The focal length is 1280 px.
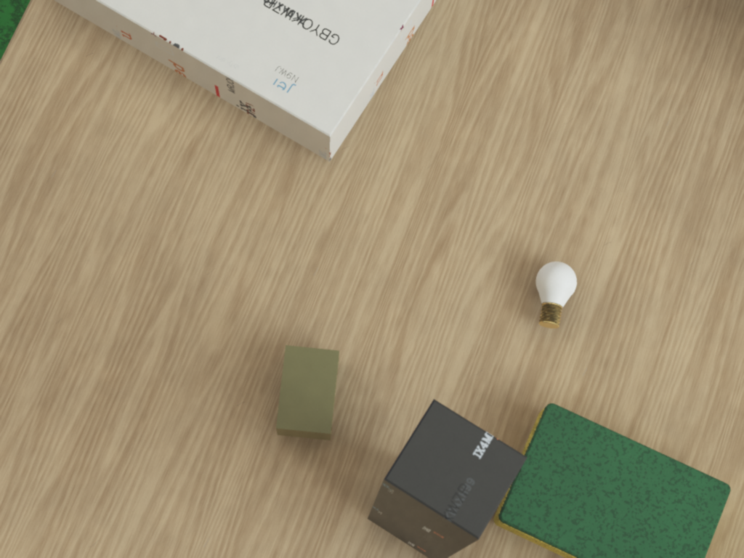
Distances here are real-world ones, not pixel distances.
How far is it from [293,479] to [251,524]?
3.3 centimetres

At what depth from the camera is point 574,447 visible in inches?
26.92

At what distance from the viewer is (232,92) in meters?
0.738

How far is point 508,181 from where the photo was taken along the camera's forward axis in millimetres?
752

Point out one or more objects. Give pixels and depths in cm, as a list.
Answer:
- bulb (554, 291): 71.4 cm
- block (307, 392): 68.9 cm

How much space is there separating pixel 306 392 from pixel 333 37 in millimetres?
203

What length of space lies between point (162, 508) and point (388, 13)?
1.002ft

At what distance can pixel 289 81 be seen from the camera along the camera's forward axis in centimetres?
71.9

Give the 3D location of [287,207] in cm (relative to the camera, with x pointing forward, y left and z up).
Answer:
(74.2, 4.9, 4.2)

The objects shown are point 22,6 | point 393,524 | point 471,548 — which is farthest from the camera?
point 22,6

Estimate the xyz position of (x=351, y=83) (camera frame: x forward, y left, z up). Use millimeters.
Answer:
(720, 12, 110)

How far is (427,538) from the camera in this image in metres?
0.613

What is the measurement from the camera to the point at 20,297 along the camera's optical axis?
2.368 ft

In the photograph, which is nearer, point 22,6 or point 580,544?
point 580,544

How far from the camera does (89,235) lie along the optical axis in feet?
2.405

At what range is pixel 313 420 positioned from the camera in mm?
685

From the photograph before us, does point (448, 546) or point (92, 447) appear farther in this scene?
point (92, 447)

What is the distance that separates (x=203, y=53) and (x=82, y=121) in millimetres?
88
